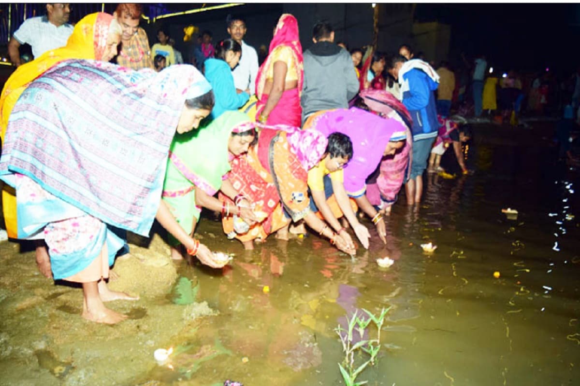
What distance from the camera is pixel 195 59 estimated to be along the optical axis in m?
11.8

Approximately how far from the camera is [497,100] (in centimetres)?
1966

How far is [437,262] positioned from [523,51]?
29507 mm

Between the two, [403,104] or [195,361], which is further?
[403,104]

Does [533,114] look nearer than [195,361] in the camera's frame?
No

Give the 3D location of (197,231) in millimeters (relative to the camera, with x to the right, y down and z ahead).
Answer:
(-937, 391, 4656)

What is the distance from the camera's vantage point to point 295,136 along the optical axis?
399cm

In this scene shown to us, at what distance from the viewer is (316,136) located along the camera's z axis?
390cm

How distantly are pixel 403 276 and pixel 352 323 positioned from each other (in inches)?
51.9

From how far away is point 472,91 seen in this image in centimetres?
1702

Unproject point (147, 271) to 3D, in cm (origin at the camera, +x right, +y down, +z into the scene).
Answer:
(-108, 59, 346)

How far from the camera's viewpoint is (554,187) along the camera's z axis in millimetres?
7637

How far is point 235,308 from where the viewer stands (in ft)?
10.1

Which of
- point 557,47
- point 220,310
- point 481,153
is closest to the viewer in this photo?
point 220,310

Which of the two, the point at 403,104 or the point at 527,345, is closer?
the point at 527,345

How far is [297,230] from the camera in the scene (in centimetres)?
478

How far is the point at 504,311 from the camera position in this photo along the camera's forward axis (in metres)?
3.25

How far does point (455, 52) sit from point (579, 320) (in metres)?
23.3

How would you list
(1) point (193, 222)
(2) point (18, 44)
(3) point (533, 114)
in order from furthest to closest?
(3) point (533, 114)
(2) point (18, 44)
(1) point (193, 222)

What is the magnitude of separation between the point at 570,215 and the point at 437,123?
2085 millimetres

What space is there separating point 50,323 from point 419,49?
1900 centimetres

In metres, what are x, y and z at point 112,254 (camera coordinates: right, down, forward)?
(-1.16, 0.40, 2.99)

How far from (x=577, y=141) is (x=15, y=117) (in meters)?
11.3
